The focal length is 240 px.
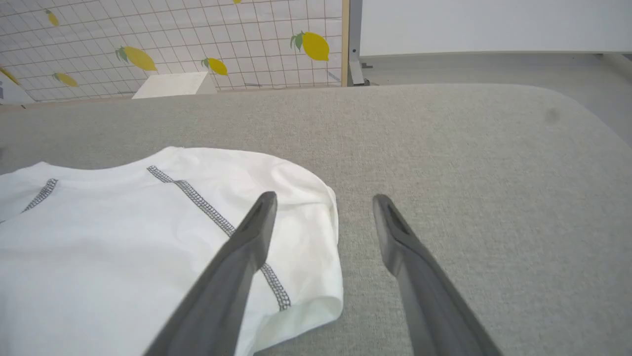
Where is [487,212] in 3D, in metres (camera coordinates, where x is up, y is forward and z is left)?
(-0.030, 0.207, -0.146)

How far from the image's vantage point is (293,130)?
281 millimetres

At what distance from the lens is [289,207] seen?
0.653 feet

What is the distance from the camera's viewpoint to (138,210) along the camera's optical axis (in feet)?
0.705

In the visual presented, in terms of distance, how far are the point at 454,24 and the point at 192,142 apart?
0.968 metres

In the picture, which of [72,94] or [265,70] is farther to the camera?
[72,94]

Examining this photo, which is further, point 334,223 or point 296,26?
point 296,26

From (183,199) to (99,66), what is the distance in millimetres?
947

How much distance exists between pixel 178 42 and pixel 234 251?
896 millimetres

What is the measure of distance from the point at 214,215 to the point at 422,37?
97.3 centimetres

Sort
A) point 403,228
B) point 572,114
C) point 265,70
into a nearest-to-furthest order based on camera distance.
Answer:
point 403,228
point 572,114
point 265,70

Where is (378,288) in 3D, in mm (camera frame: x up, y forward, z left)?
(-79, 173, -44)

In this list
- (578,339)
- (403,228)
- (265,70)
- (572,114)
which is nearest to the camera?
(403,228)

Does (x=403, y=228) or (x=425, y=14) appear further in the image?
(x=425, y=14)

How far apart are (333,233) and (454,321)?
0.128 metres

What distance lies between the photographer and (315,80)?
2.723 feet

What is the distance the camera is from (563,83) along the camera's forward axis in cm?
86.2

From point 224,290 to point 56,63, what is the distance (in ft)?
3.994

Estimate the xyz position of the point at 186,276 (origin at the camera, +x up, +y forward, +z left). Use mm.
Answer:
(-73, 178, 96)

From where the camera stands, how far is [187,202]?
8.55 inches

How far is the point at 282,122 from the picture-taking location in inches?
11.53

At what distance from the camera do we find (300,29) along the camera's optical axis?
706 mm

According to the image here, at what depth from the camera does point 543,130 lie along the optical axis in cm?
27.0
